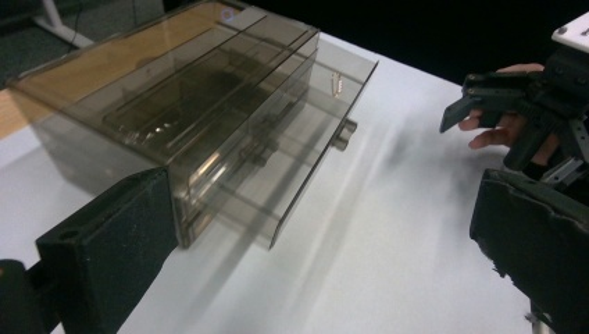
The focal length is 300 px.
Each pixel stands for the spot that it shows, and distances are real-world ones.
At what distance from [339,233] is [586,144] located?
214 millimetres

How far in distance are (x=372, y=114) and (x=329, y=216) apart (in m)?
0.188

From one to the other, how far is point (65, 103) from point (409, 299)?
11.48 inches

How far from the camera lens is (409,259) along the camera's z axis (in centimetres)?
27.6

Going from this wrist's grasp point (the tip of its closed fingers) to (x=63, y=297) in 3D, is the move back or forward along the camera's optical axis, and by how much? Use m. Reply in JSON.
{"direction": "back", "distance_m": 0.053}

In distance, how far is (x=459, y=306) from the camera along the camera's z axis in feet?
0.831

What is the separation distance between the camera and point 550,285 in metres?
0.064

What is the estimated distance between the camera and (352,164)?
345 millimetres

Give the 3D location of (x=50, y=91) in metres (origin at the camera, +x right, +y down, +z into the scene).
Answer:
(-0.159, -0.049, 0.195)

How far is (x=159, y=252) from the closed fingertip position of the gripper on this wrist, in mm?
59

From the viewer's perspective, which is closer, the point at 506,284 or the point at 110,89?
the point at 110,89

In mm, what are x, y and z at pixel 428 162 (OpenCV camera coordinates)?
(168, -5, 372)

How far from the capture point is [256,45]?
1.063 ft

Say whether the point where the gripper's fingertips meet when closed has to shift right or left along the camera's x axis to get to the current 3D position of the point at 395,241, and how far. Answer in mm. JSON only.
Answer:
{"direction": "right", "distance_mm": 87}

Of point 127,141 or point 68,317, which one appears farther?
point 127,141

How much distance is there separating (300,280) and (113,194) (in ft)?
0.653

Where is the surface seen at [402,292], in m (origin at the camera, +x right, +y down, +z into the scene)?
(0.092, 0.107, 0.254)

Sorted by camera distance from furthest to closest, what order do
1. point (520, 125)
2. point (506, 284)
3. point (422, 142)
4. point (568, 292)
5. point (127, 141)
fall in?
1. point (422, 142)
2. point (520, 125)
3. point (506, 284)
4. point (127, 141)
5. point (568, 292)

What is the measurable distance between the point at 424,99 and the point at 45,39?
1.770 meters

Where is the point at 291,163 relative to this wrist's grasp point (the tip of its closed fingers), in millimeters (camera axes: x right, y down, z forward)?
(-13, -10, 218)

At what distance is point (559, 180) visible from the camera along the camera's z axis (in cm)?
23.1

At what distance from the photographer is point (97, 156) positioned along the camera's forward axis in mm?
203

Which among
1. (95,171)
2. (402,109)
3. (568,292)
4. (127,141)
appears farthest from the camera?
(402,109)

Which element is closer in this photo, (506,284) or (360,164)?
(506,284)

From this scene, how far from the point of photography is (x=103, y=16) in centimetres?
162.9

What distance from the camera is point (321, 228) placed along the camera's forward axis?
0.282 meters

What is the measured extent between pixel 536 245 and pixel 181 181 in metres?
0.166
